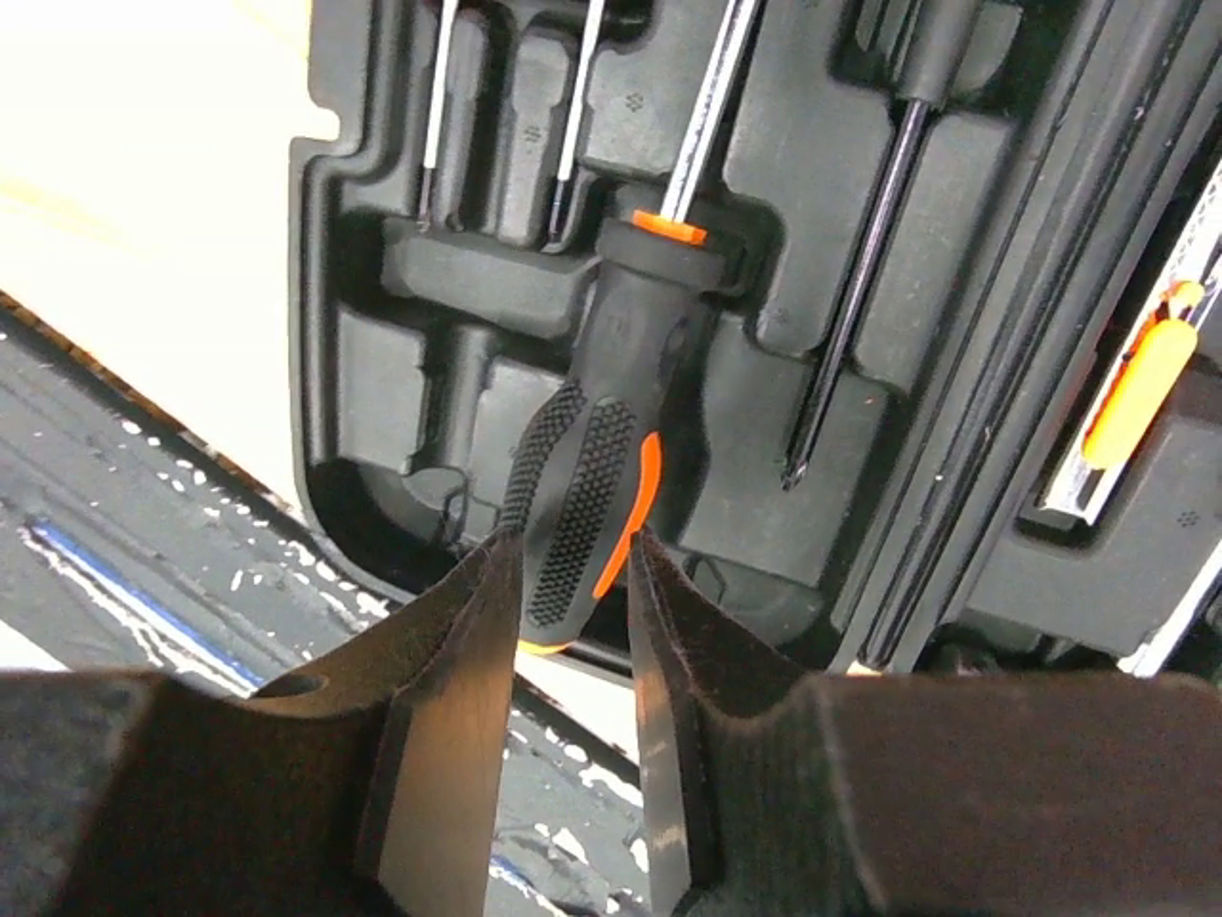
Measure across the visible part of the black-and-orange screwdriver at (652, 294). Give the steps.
Physical span ≈ 12.8 cm
Endpoints: (522, 643), (746, 45)
Span in the image = √((746 - 522)² + (643 - 45)²) = 639 px
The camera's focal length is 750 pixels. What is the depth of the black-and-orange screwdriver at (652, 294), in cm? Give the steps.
Distance from the camera = focal length · physical span / span in the image = 750 · 12.8 / 639 = 15.0 cm
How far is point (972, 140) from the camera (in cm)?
13.3
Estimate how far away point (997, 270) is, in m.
0.138
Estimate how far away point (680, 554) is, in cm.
19.4
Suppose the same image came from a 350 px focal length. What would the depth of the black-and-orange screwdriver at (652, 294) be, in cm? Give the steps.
Distance from the camera = focal length · physical span / span in the image = 350 · 12.8 / 639 = 7.0 cm
